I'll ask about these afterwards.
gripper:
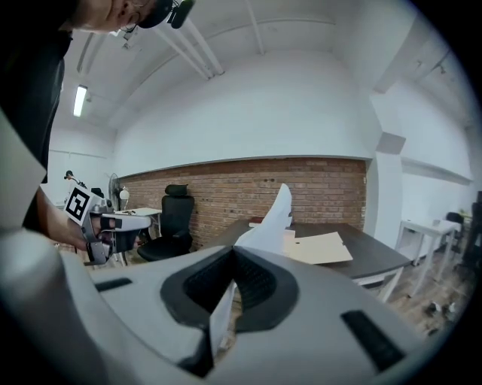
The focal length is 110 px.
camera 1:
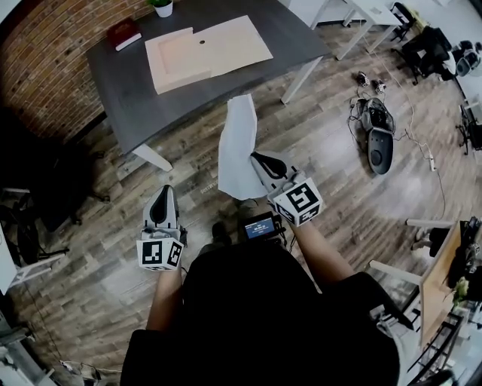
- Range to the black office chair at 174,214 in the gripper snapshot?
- Approximately 1.33 m.
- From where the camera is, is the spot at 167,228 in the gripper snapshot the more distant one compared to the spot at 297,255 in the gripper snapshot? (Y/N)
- Y.
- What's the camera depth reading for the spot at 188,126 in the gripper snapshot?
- Approximately 1.33 m.
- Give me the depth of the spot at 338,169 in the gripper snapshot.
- Approximately 0.92 m.
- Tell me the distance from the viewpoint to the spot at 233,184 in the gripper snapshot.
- Approximately 1.30 m.
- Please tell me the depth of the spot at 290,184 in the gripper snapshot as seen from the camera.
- Approximately 1.09 m.
